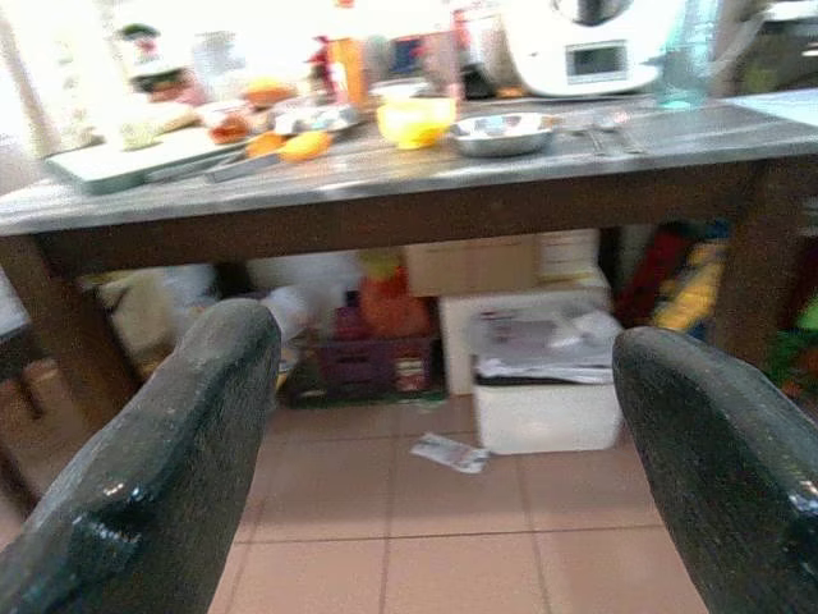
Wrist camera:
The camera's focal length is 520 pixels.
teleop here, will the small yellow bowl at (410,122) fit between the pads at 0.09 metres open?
No
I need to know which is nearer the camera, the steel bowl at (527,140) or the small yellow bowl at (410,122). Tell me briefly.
It looks like the steel bowl is nearer.
